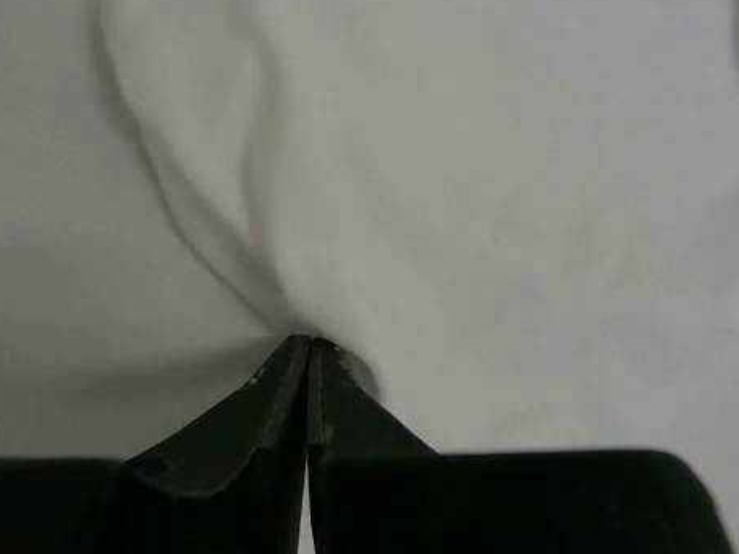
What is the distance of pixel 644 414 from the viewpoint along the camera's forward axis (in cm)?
19.4

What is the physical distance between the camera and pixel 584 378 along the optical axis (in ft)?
0.61

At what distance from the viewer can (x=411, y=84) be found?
16.3 cm

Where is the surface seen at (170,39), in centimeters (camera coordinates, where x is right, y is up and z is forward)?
(-4.5, 5.4, 14.1)

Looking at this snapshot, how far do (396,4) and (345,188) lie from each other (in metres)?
0.05

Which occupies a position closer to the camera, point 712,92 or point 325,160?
point 325,160

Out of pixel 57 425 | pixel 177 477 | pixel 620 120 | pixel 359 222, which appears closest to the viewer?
pixel 177 477

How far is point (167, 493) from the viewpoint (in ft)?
0.13

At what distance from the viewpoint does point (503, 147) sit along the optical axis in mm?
173

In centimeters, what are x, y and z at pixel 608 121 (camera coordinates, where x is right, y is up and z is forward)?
(6.8, 4.5, 18.5)

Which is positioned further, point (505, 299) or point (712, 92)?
point (712, 92)

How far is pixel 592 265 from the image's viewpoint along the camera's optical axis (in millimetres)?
185

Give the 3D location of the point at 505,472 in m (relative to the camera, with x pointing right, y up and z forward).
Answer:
(0.007, -0.010, 0.034)

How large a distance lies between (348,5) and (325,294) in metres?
0.07

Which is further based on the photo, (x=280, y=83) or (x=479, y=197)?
(x=479, y=197)

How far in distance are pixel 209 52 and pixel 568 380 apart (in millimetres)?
131

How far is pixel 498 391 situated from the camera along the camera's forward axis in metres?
0.18

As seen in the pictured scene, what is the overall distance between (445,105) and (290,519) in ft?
0.36

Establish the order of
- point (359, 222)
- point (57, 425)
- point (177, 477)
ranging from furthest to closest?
1. point (359, 222)
2. point (57, 425)
3. point (177, 477)

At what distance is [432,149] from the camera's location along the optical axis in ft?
0.54

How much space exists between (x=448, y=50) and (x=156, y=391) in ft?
0.37

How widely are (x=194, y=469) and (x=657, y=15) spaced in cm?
18.6

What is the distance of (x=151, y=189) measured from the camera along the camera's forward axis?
14.1 centimetres
